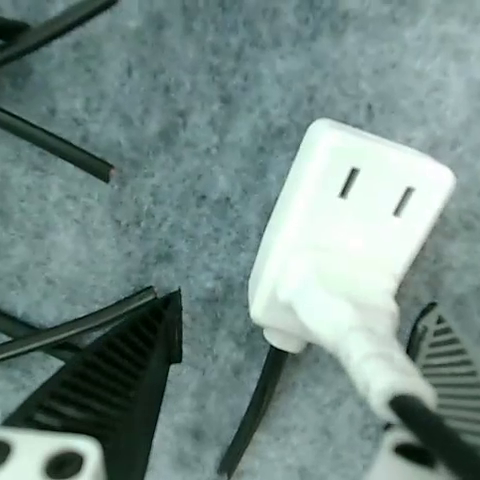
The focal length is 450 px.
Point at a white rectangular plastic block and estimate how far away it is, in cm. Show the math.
Pixel: (362, 199)
Edges: (273, 212), (407, 268)
Span in the image = √((407 - 273)² + (268 - 212)²) = 145 px
Actual span ≈ 3.2 cm
Distance from the camera = focal length × actual span / span in the image = 450 × 3.2 / 145 = 9.9 cm
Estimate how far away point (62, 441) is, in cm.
7.4
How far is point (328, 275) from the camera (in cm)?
9.4
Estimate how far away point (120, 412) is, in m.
0.09
